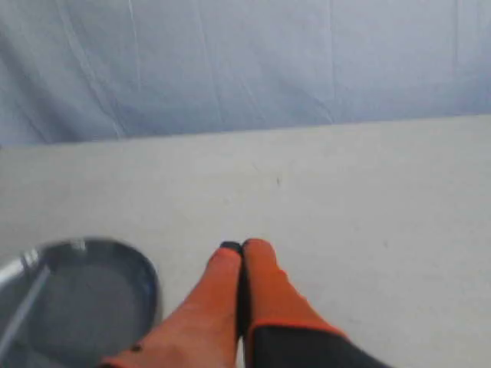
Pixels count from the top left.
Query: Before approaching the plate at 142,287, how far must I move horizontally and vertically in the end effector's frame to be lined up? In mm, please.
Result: left: 102, then down: 181
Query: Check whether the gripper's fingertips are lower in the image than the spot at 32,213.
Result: yes
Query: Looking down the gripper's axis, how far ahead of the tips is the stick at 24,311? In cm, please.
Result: 21.8
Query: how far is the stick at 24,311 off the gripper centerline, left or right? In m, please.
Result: left: 0.224
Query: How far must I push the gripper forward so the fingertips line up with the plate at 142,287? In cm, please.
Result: 22.4
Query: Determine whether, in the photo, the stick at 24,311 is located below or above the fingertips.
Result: below
